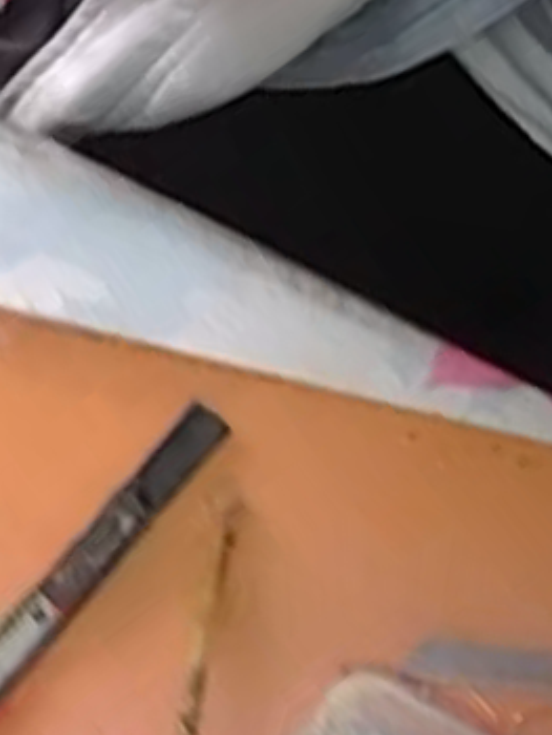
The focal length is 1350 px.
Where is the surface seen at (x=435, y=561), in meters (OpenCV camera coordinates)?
(0.037, 0.045, 0.313)

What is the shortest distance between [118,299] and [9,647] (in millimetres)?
89

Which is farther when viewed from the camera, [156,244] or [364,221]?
[364,221]

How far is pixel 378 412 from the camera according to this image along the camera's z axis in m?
0.325

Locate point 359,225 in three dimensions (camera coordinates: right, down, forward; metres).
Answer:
(0.029, -0.049, 0.480)

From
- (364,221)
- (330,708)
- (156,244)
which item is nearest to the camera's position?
(330,708)

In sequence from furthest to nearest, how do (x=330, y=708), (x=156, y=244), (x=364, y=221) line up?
1. (x=364, y=221)
2. (x=156, y=244)
3. (x=330, y=708)

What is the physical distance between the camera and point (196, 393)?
324 millimetres

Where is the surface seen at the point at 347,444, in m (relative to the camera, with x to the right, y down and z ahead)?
(0.017, 0.018, 0.321)

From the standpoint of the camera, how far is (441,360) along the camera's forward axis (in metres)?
0.330

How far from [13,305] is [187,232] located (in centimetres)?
4.7

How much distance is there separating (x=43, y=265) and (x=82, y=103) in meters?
0.082

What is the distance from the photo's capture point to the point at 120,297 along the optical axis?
1.088 ft

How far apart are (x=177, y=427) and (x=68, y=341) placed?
0.035m

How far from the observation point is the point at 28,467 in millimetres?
318

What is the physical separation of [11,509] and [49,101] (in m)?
0.139

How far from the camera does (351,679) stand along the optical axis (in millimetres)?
306

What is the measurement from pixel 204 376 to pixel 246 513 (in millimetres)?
36

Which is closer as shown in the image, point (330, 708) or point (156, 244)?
point (330, 708)

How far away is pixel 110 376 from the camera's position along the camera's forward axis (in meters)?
0.325

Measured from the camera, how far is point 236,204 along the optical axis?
18.94 inches

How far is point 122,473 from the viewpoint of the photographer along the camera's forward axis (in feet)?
1.039
